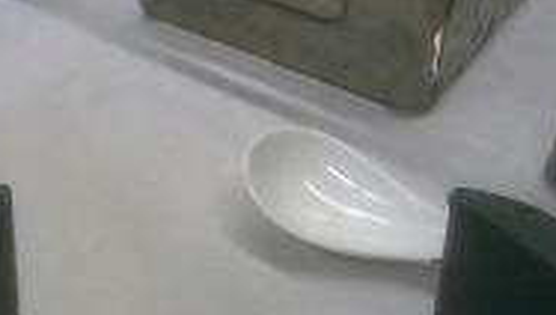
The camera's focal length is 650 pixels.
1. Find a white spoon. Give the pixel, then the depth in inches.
(x=334, y=194), 8.8 inches
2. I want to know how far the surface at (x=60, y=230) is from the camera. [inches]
8.8
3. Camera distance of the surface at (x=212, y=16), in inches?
11.3
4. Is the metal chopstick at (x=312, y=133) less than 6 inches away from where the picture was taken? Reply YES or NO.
not found
